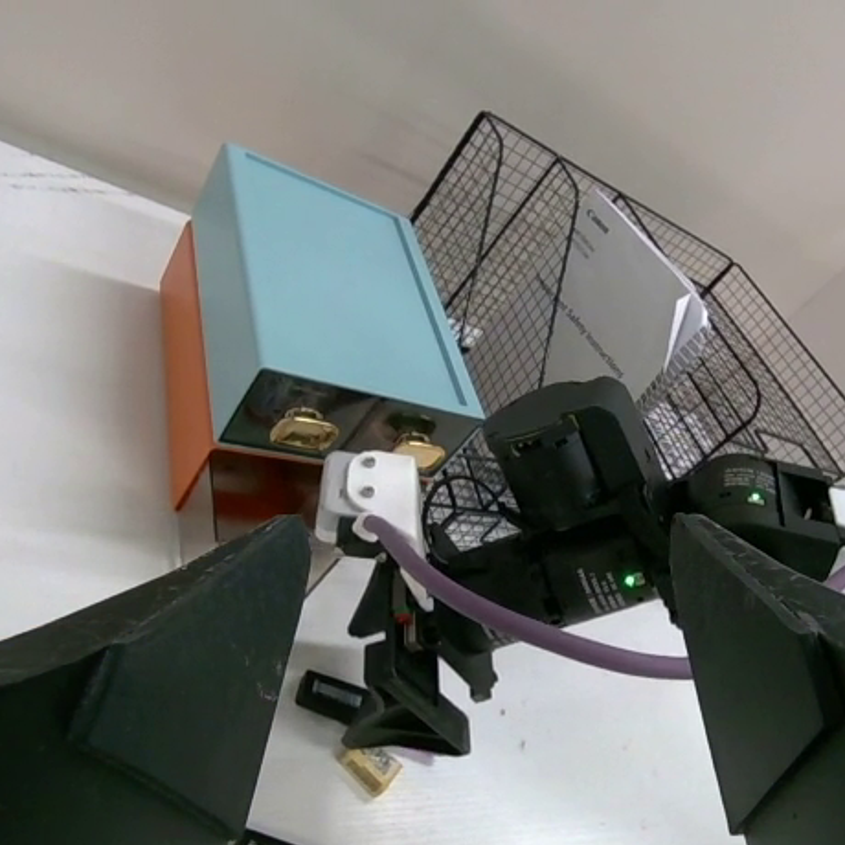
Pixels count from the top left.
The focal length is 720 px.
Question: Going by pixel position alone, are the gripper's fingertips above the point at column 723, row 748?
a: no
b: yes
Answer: b

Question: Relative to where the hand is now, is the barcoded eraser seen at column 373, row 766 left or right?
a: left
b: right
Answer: a

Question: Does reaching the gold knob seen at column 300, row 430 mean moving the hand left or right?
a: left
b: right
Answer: a

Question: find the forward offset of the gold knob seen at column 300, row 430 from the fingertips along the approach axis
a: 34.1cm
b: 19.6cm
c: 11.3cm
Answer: b

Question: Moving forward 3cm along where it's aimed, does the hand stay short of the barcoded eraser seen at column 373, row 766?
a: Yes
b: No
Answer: a

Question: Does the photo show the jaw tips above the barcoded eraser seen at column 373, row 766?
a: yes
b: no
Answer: a

